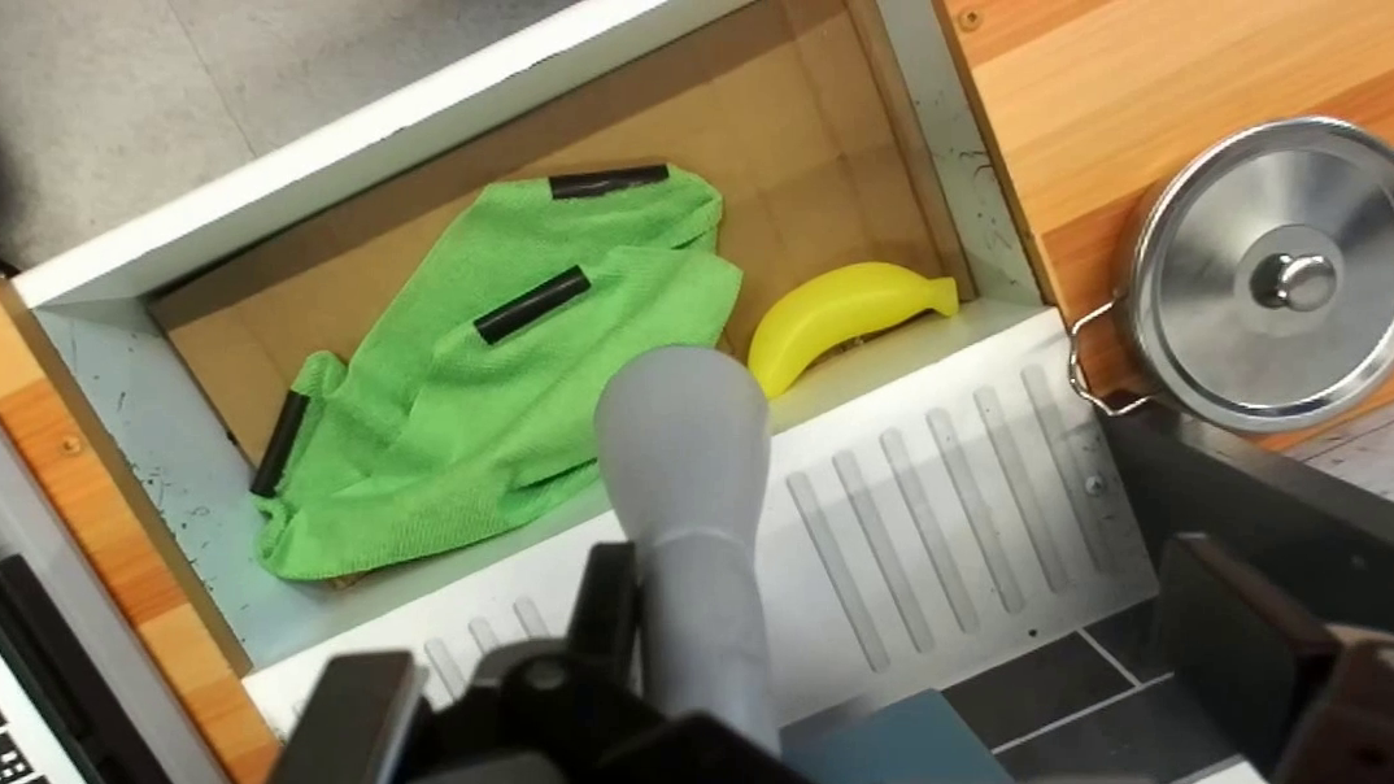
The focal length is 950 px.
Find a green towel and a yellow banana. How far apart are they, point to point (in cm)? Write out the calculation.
Green towel: pixel (536, 364), depth ≈ 40.1 cm
Yellow banana: pixel (841, 318), depth ≈ 40.3 cm
Difference in the image plane ≈ 13.0 cm
Depth difference = 40.3 - 40.1 = 0.2 cm
Distance = √(difference in the image plane² + depth difference²) = √(13.0² + 0.2²) = 13.0 cm
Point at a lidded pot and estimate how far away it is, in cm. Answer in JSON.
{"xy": [1283, 273], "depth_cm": 29.5}
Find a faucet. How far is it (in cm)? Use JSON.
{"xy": [692, 453], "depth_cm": 18.5}
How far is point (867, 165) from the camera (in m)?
0.41
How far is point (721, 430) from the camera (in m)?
0.19
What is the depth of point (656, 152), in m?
0.40
